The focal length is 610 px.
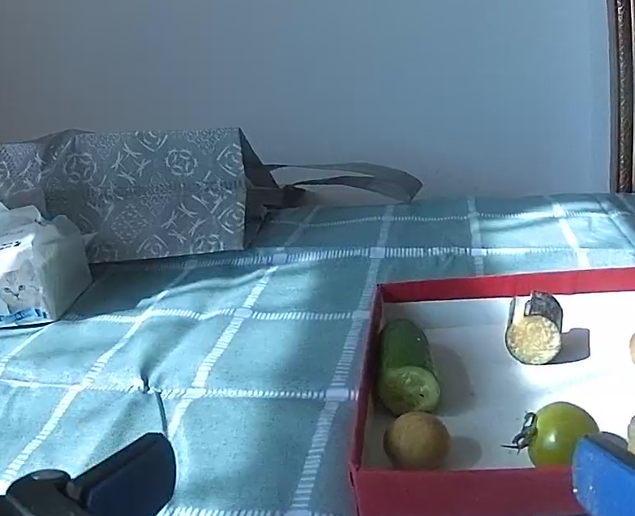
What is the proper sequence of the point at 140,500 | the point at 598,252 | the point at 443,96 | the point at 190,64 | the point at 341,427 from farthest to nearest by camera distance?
the point at 190,64, the point at 443,96, the point at 598,252, the point at 341,427, the point at 140,500

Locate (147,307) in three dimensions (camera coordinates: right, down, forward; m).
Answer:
(-0.146, 0.040, 0.501)

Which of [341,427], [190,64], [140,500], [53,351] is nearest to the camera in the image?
[140,500]

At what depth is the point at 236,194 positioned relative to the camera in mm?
579

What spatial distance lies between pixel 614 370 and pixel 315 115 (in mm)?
587

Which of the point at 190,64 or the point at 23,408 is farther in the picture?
the point at 190,64

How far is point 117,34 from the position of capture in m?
0.833

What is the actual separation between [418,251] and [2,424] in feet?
1.198

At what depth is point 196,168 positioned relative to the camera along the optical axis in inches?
22.42

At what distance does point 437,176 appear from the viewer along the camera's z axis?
805mm

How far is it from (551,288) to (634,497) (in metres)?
0.306

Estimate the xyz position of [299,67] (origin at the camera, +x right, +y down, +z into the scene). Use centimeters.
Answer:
(-2.7, -25.9, 79.8)

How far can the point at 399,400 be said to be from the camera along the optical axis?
0.311 m

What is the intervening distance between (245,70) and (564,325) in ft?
1.976

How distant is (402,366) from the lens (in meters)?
0.307

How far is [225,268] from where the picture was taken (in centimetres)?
55.1

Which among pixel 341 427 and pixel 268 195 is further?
pixel 268 195

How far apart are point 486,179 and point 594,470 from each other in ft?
2.317

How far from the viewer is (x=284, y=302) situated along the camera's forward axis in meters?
0.476

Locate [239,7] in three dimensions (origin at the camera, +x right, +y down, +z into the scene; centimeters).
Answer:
(-11.3, -34.7, 78.7)

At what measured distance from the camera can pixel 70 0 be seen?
824 millimetres

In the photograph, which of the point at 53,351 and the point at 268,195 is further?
the point at 268,195

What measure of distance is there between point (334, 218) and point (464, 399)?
1.192 feet
